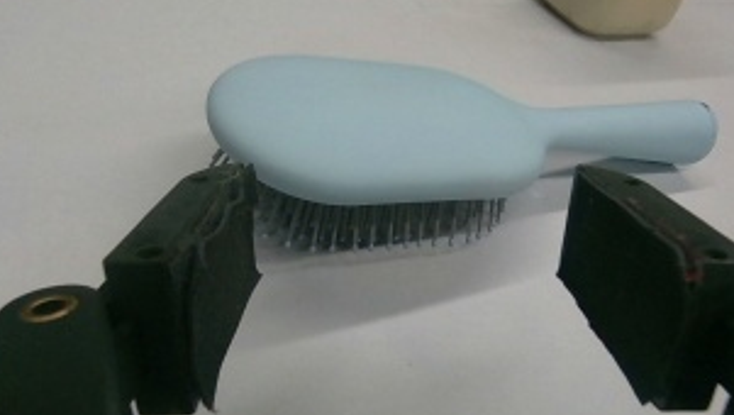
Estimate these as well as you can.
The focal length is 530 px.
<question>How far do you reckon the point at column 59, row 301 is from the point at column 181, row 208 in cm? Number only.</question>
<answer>2.4</answer>
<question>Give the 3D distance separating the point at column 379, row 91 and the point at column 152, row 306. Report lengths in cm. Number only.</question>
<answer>12.2</answer>
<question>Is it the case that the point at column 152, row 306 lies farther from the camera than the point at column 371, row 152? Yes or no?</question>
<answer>No</answer>
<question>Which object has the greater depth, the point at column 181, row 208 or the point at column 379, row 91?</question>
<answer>point at column 379, row 91</answer>
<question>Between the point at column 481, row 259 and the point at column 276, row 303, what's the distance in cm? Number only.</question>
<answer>7.5</answer>
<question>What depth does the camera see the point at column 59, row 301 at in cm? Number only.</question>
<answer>7.3</answer>
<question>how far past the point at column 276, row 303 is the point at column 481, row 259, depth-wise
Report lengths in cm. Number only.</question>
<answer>2.7</answer>
